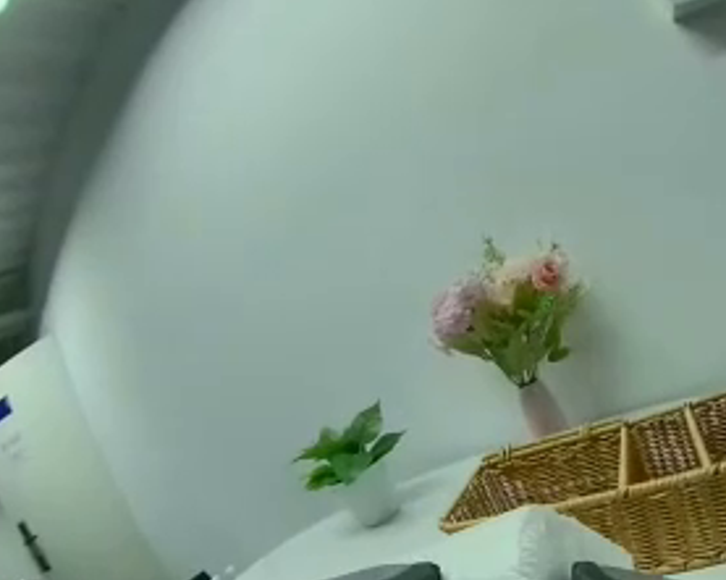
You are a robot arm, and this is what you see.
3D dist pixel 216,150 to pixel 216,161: 0.03m
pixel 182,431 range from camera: 1.45m
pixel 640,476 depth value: 0.29m
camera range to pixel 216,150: 1.11m
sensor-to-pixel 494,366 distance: 0.68m
